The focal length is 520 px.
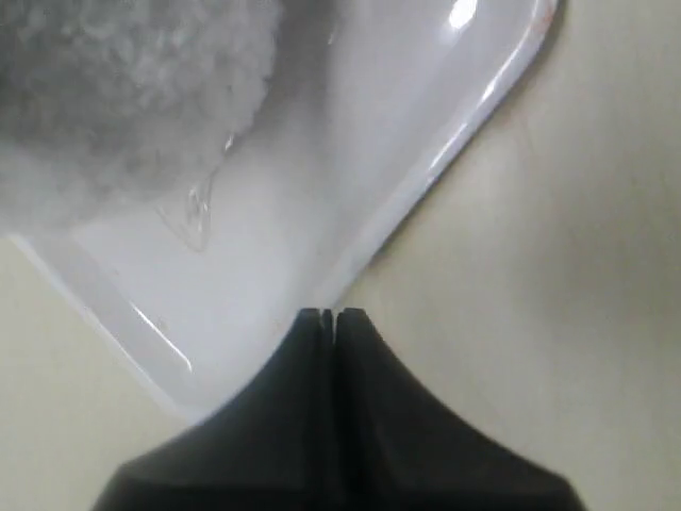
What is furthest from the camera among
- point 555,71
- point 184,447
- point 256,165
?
point 256,165

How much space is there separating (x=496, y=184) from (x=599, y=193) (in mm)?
24

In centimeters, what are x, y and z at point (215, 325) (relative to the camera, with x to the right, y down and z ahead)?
(-4.5, 3.4, 19.0)

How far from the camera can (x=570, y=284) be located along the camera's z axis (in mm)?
135

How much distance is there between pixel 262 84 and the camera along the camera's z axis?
0.527 feet

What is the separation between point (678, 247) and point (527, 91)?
0.167 feet

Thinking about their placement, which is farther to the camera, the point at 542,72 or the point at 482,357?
the point at 482,357

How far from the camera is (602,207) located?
12.9 centimetres

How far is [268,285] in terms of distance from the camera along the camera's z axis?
17.6 cm

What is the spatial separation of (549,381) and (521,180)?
2.17 inches

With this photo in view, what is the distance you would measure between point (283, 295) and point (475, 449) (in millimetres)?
116

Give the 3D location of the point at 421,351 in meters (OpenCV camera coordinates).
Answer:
(0.025, 0.036, 0.157)

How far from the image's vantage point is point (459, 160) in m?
0.141

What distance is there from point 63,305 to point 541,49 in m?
0.207

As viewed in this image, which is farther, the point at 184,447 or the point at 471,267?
the point at 471,267

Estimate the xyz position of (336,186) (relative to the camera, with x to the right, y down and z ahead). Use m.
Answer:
(-0.001, -0.014, 0.158)

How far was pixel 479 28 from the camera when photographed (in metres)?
0.132

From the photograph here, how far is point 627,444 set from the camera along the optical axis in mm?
137

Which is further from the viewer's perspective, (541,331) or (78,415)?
(78,415)

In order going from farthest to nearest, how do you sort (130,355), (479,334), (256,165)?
(130,355)
(256,165)
(479,334)

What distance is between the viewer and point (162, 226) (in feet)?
0.627

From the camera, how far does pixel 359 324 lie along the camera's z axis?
0.349 ft

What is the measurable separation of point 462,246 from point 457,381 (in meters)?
0.041
